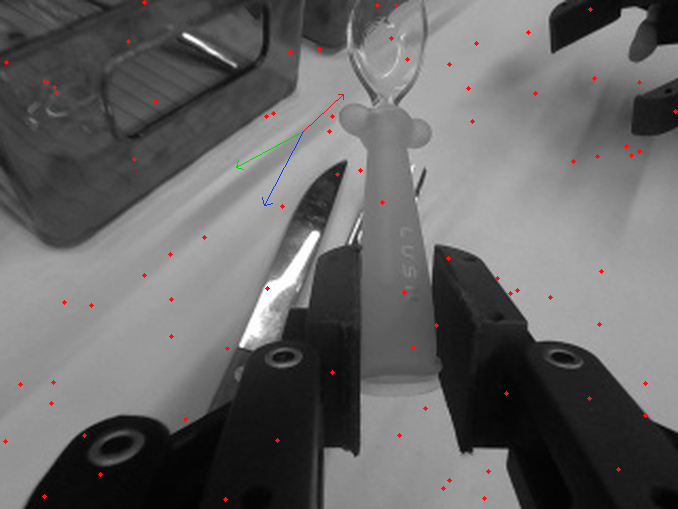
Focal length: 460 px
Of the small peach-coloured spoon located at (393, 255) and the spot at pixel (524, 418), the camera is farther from the small peach-coloured spoon located at (393, 255).
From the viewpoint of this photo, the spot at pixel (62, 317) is 160 mm away.
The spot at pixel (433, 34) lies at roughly 318 mm from the camera.
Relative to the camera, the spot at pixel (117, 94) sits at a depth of 229 mm.
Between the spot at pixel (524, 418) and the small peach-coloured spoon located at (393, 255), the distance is 51 mm.
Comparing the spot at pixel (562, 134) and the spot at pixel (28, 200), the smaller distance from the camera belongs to the spot at pixel (28, 200).
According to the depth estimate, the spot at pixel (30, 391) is 145 mm from the camera.
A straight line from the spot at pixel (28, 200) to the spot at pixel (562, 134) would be 270 mm long.
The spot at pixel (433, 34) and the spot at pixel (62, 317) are 285 mm apart.
